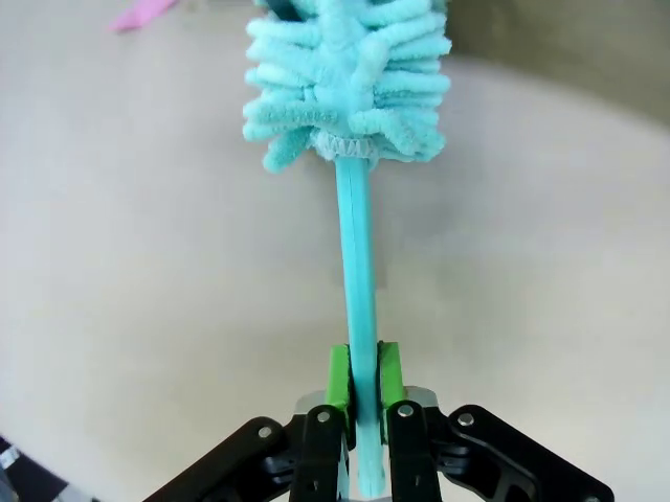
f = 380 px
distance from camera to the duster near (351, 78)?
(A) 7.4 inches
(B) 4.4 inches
(B)

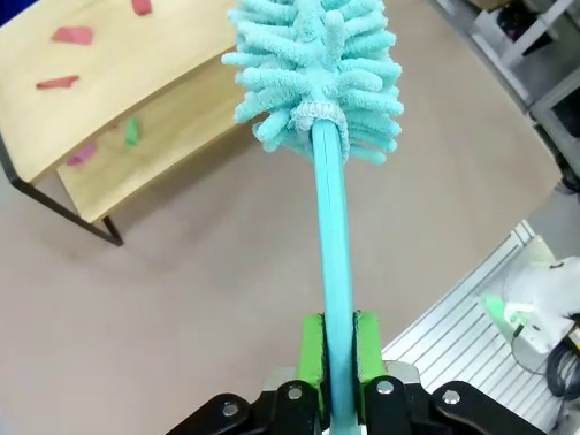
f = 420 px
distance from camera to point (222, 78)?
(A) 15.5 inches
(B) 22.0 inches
(B)

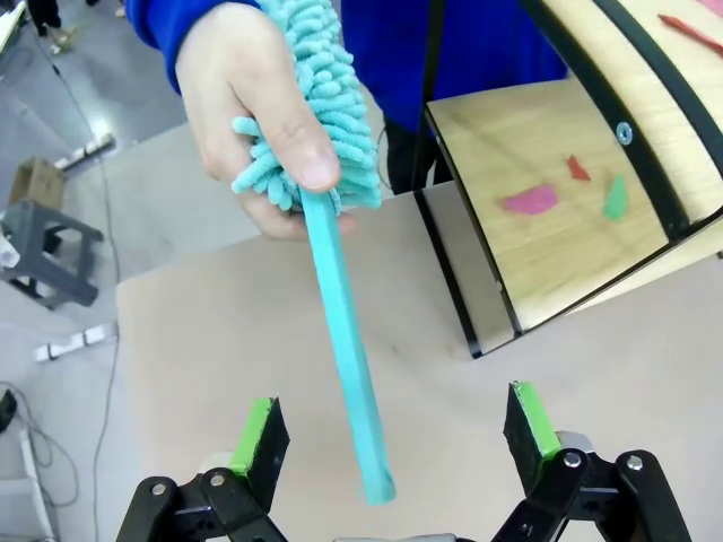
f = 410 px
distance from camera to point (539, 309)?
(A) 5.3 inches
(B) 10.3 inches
(B)

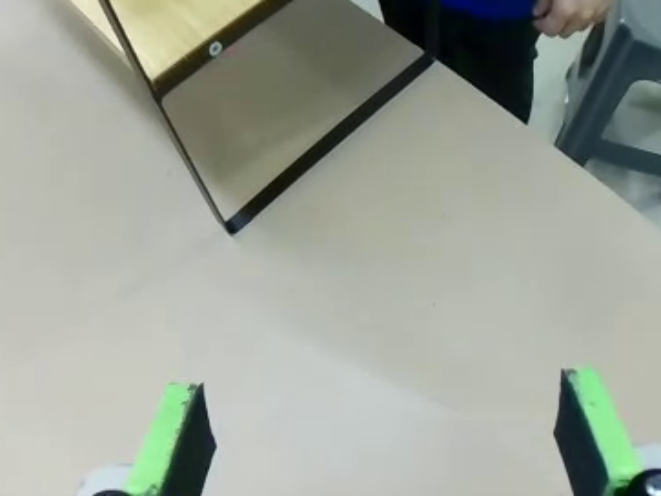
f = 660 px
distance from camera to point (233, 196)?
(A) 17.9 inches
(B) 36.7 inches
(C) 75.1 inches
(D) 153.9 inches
(A)

